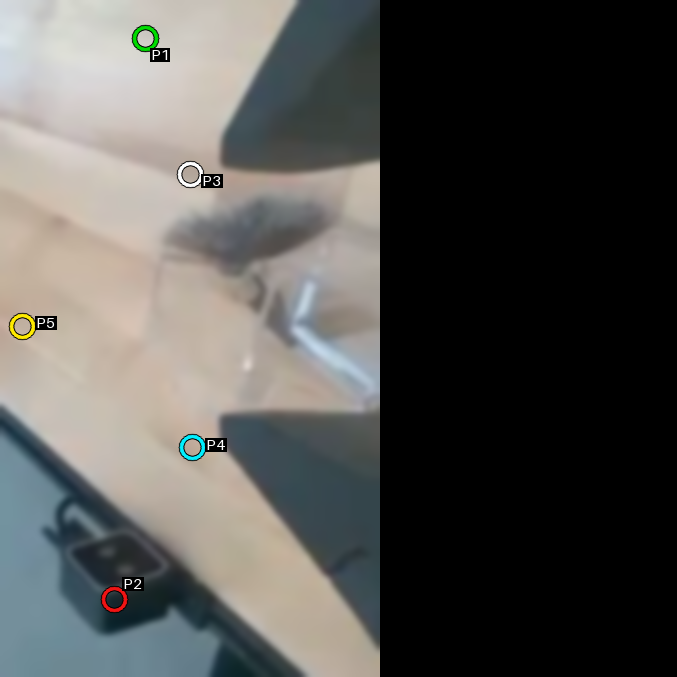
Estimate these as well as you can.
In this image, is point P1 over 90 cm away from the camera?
no
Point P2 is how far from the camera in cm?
~42.0 cm
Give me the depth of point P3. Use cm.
~42.7 cm
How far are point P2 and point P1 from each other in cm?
~28.8 cm
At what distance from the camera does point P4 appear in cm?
~43.9 cm
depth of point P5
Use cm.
~57.5 cm
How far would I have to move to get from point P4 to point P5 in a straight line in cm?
~18.9 cm
